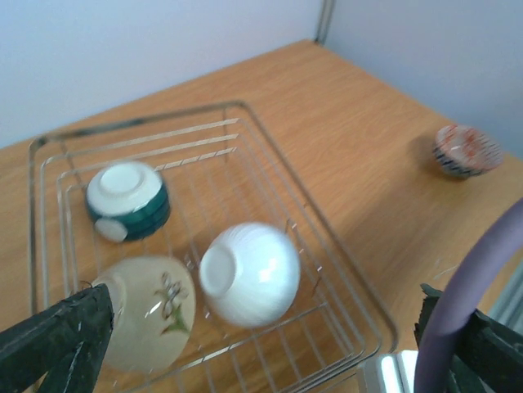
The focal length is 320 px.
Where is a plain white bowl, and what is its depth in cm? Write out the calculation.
Location: (249, 266)
Edge pixels: (249, 223), (249, 327)
Span in pixels = 327 - 223 = 104 px
Actual span ≈ 10.8 cm
Distance from the camera = focal length × actual span / span in pixels = 320 × 10.8 / 104 = 33.2 cm
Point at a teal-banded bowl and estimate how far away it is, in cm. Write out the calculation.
Location: (127, 206)
Edge pixels: (88, 214), (166, 188)
Span in pixels = √((166 - 88)² + (214 - 188)²) = 82 px
Actual span ≈ 10.2 cm
Distance from the camera = focal length × actual span / span in pixels = 320 × 10.2 / 82 = 39.8 cm
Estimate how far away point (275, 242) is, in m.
0.338
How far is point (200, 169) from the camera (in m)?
0.556
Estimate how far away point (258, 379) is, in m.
0.362
